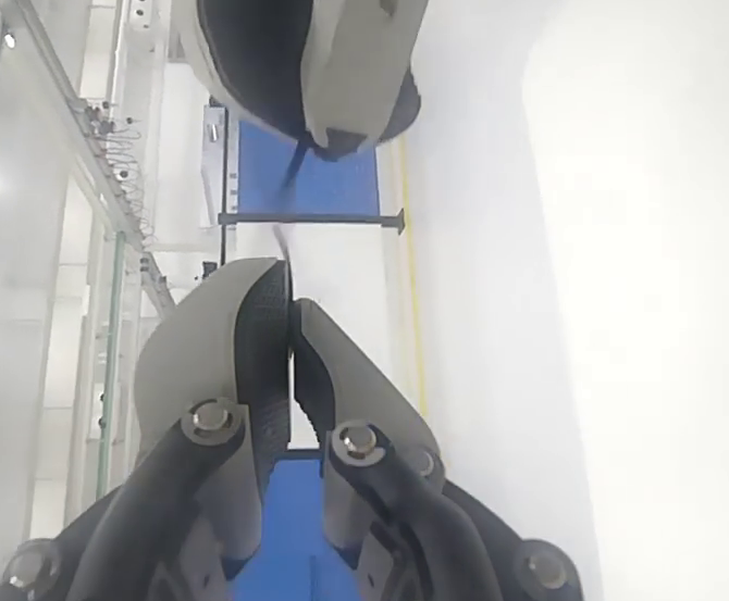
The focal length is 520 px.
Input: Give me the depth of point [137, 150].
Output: Looks like 559.1 centimeters.
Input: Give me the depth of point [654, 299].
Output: Looks like 46.5 centimeters.
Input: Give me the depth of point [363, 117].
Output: Looks like 11.1 centimeters.
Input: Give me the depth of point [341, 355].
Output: Looks like 10.6 centimeters.
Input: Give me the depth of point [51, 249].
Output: Looks like 507.4 centimeters.
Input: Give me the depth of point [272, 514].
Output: Looks like 272.5 centimeters.
